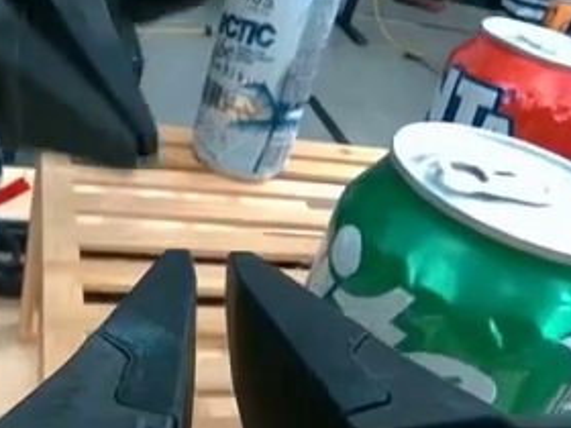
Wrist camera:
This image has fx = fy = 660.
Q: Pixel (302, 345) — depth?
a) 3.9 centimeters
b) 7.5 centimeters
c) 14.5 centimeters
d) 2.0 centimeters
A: b) 7.5 centimeters
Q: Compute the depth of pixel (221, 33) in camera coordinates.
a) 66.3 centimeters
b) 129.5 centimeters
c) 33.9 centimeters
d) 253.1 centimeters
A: c) 33.9 centimeters
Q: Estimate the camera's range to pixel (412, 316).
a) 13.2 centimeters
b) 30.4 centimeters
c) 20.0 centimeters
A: a) 13.2 centimeters
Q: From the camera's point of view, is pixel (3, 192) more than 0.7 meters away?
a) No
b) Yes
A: a) No
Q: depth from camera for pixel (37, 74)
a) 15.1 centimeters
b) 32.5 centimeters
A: a) 15.1 centimeters
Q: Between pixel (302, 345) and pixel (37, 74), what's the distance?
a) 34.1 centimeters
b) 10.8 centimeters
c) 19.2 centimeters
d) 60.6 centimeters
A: b) 10.8 centimeters
